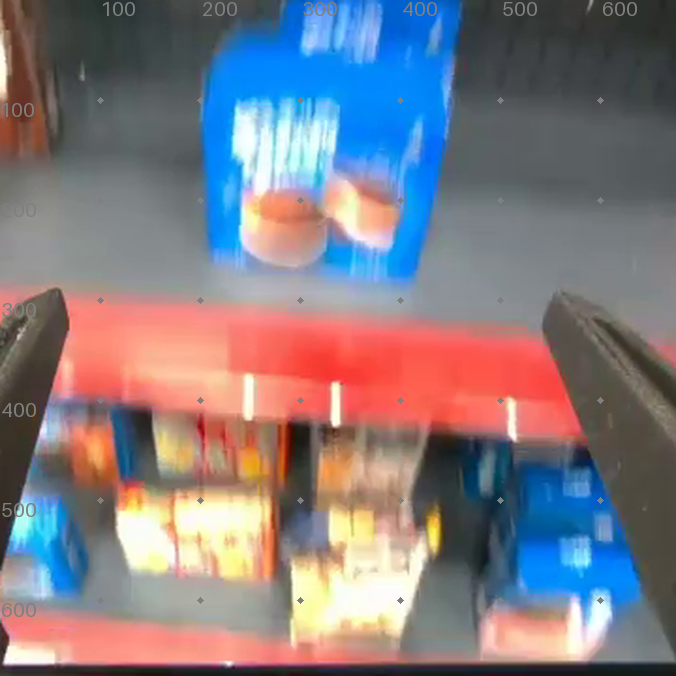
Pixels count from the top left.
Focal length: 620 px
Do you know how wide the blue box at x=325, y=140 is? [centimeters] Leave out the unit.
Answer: 10.7
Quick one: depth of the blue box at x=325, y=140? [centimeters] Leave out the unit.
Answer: 27.3
